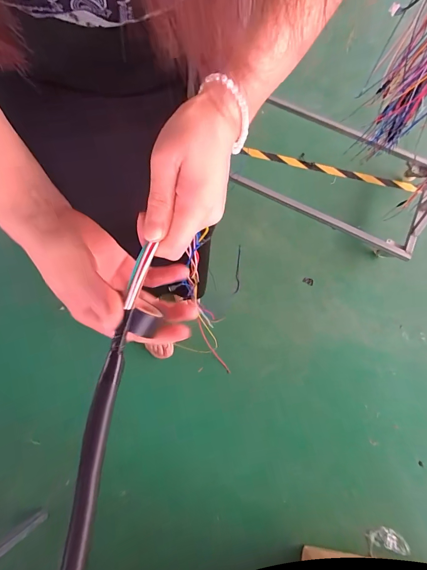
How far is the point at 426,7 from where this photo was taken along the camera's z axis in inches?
25.60

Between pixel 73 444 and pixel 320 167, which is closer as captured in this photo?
pixel 73 444

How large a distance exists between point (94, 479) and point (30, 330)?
194.6 cm

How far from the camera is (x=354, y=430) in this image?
1.01m

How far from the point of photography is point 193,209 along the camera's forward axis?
0.698ft

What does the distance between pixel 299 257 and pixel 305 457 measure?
70.3 centimetres

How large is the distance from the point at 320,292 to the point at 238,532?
2.757ft

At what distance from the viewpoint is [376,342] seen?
3.592ft

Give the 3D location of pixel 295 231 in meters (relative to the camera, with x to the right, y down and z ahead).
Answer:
(0.321, -0.208, 1.180)

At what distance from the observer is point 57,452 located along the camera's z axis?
38.62 inches

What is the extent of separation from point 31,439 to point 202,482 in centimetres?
60.2

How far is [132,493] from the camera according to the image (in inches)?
38.13

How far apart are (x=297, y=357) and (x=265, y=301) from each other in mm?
235

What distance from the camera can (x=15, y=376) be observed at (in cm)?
161.1

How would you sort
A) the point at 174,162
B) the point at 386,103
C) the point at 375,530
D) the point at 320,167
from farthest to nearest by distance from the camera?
the point at 320,167 → the point at 375,530 → the point at 386,103 → the point at 174,162

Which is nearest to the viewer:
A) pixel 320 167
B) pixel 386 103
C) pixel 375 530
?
pixel 386 103

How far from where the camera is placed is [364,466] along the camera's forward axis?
0.97 m

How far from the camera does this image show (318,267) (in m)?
1.18

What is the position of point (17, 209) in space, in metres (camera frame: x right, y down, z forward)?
(-0.155, -0.059, 0.238)

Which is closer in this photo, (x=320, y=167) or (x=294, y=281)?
(x=294, y=281)

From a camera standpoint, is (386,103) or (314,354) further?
(314,354)

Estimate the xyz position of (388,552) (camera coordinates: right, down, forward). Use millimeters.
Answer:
(516, 787, 886)

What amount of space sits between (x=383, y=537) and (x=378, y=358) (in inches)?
20.73
